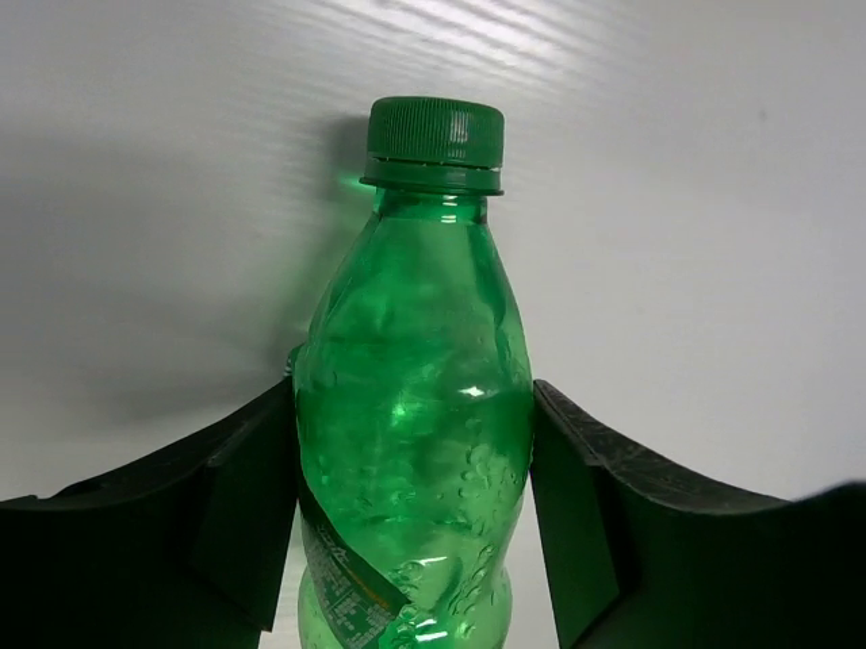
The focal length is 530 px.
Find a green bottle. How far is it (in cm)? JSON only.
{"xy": [413, 379], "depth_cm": 10.8}
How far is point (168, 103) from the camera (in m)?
0.118
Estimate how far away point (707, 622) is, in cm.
5.5
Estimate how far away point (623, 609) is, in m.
0.072
